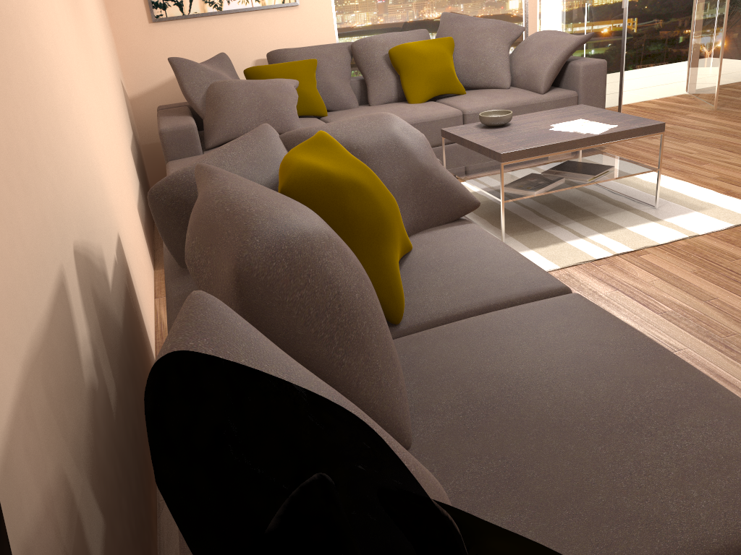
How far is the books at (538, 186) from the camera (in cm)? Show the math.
Edges: (505, 193), (563, 176)
Real span ≈ 37.5 cm
Span in pixels = √((563 - 505)² + (193 - 176)²) = 60 px
Focal length ≈ 640 px
Depth = focal length × real span / span in pixels = 640 × 37.5 / 60 = 400.0 cm
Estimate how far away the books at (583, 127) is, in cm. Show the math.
Edges: (549, 128), (617, 126)
Real span ≈ 42.1 cm
Span in pixels = √((617 - 549)² + (128 - 126)²) = 68 px
Depth = focal length × real span / span in pixels = 640 × 42.1 / 68 = 396.2 cm
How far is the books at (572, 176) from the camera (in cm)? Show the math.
Edges: (542, 172), (594, 179)
Real span ≈ 33.6 cm
Span in pixels = √((594 - 542)² + (179 - 172)²) = 52 px
Depth = focal length × real span / span in pixels = 640 × 33.6 / 52 = 413.5 cm
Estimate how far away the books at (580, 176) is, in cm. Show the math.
Edges: (542, 172), (607, 173)
Real span ≈ 41.1 cm
Span in pixels = √((607 - 542)² + (173 - 172)²) = 65 px
Depth = focal length × real span / span in pixels = 640 × 41.1 / 65 = 404.7 cm
